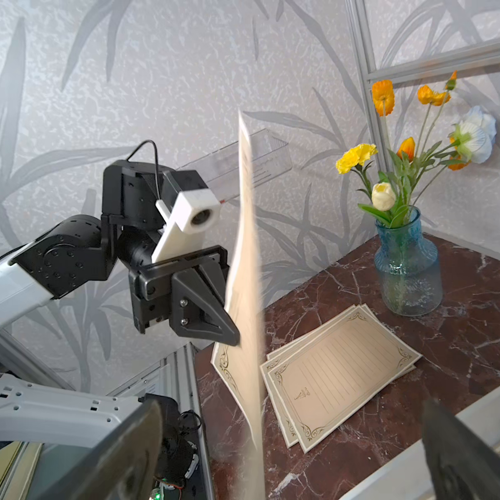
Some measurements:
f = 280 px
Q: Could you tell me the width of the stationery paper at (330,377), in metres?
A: 0.169 metres.
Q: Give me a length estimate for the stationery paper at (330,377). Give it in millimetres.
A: 255 millimetres.
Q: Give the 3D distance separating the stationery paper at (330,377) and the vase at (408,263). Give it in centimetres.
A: 25.5 centimetres.
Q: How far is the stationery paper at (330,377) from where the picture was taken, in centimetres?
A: 54.5 centimetres.
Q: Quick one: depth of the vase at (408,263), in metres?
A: 0.536 metres.
